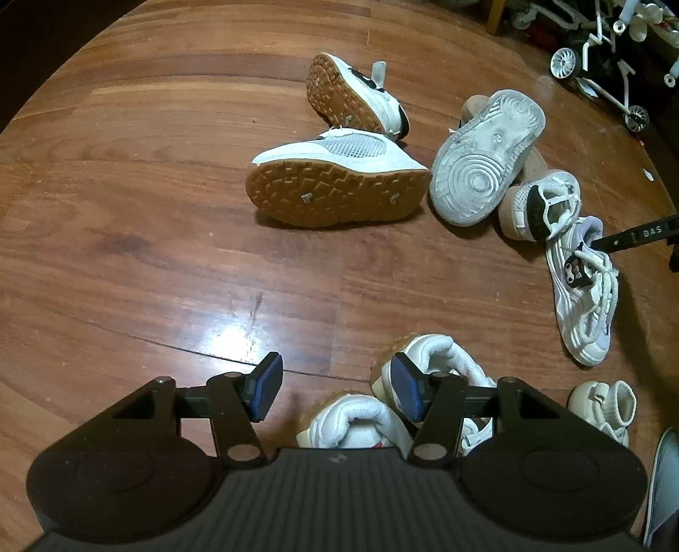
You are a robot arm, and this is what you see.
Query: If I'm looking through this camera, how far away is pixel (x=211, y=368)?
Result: 22.7 cm
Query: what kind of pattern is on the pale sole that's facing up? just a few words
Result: concentric rings
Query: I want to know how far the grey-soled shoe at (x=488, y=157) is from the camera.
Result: 27.5 cm
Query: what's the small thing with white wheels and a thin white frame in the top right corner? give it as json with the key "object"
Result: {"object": "part of a small wheeled frame, maybe a toy stroller or scooter"}
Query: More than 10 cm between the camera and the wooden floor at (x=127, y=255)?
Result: yes
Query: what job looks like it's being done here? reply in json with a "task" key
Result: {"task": "picking up or sorting scattered shoes"}
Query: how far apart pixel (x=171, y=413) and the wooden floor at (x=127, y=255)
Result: 24.3 cm
